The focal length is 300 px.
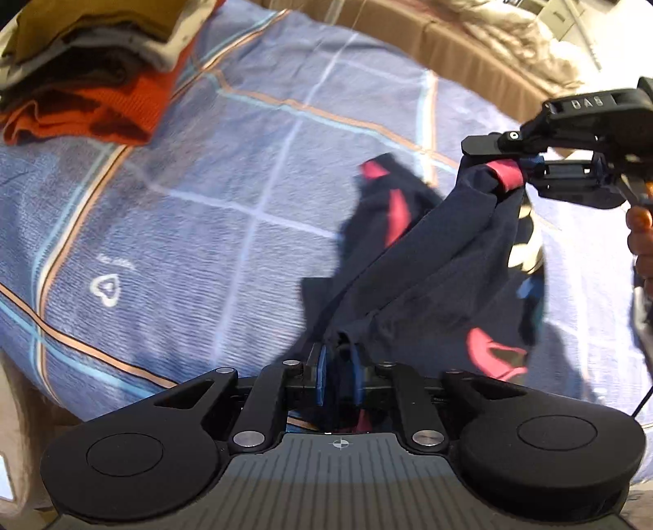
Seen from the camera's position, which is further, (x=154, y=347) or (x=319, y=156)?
(x=319, y=156)

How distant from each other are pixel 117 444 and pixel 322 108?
0.350 metres

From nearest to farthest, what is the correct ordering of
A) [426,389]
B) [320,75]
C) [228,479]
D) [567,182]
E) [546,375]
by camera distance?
[228,479] < [426,389] < [567,182] < [546,375] < [320,75]

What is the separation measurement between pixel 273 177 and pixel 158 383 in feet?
0.625

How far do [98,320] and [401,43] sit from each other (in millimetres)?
1262

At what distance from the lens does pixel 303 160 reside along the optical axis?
0.890 ft

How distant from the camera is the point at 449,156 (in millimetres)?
328

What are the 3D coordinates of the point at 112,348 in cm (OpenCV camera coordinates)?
(-14.7, 4.6, 15.6)

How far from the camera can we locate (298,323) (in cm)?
20.5

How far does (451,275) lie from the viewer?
0.179 meters

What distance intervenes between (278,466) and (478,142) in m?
0.217

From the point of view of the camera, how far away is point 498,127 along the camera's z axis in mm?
397

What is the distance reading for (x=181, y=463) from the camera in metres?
0.049

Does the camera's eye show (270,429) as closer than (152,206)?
Yes

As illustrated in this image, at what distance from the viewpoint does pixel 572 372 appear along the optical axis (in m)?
0.272

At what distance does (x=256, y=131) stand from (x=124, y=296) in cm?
20.0

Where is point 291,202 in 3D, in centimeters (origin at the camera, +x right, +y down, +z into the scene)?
(-3.7, -6.3, 24.9)

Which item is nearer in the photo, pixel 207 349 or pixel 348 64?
pixel 207 349

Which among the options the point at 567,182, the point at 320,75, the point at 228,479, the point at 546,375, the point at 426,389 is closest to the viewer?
the point at 228,479

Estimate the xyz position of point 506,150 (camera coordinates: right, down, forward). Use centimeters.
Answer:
(11.6, -8.7, 17.1)

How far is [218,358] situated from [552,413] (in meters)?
0.179

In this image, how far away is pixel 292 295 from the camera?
0.214 m

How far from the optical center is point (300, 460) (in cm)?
5.6
